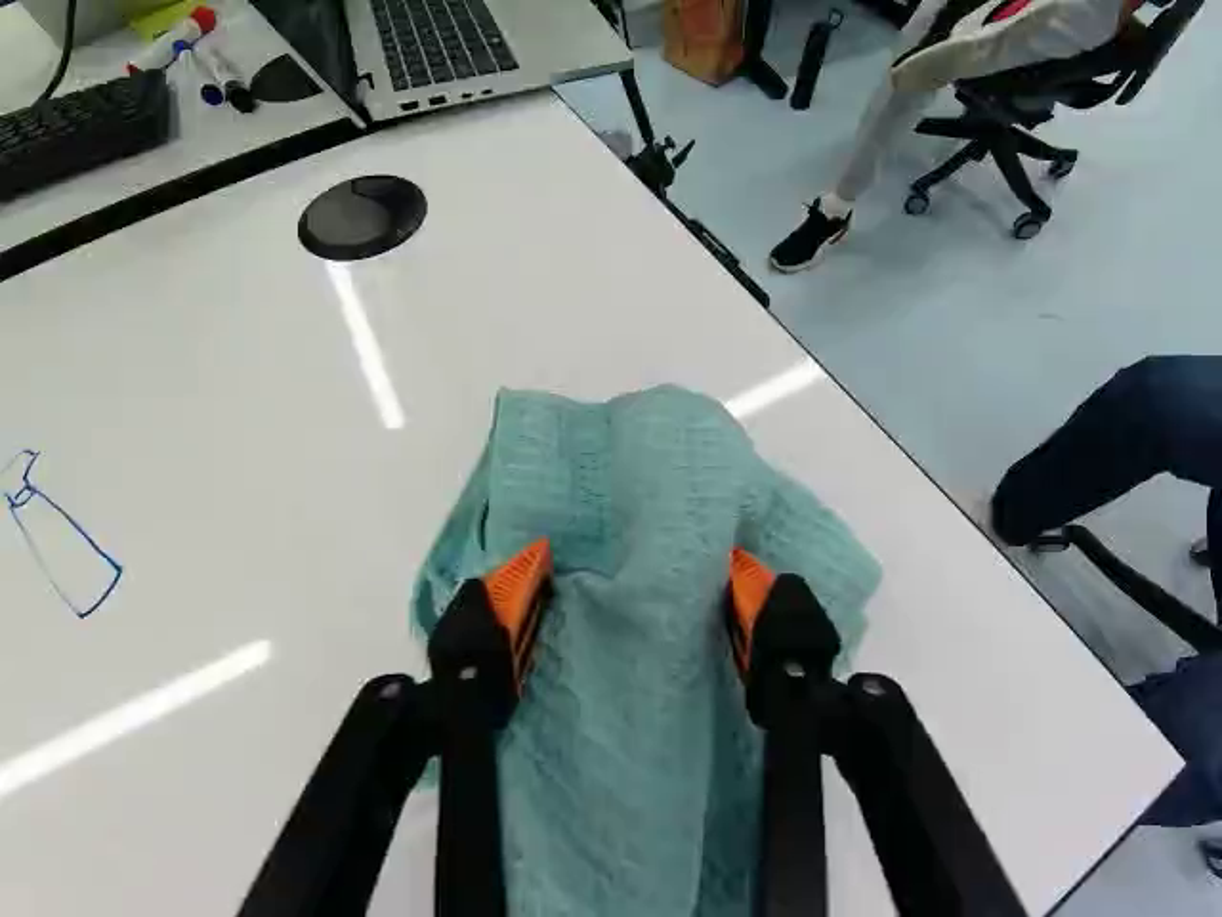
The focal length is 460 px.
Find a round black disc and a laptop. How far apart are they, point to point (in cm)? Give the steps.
Round black disc: pixel (361, 216), depth ~ 32.1 cm
Laptop: pixel (443, 44), depth ~ 39.0 cm
Difference in the image plane ~ 19.5 cm
Depth difference = 39.0 - 32.1 = 6.9 cm
Distance = sqrt(difference in the image plane**2 + depth difference**2) = sqrt(19.5**2 + 6.9**2) = 20.7 cm
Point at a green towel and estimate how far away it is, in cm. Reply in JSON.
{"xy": [642, 478], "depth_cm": 18.8}
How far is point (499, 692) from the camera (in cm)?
12.2
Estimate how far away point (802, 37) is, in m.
1.96
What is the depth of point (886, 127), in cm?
106.9
